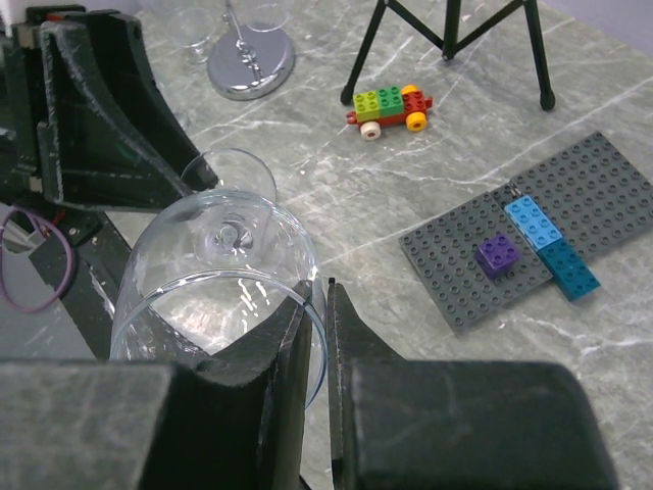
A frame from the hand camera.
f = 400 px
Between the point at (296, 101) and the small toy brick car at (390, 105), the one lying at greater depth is the point at (296, 101).
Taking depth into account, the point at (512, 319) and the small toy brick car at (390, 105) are 309 millimetres apart.
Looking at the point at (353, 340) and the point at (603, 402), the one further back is the point at (603, 402).
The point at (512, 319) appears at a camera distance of 459 millimetres.
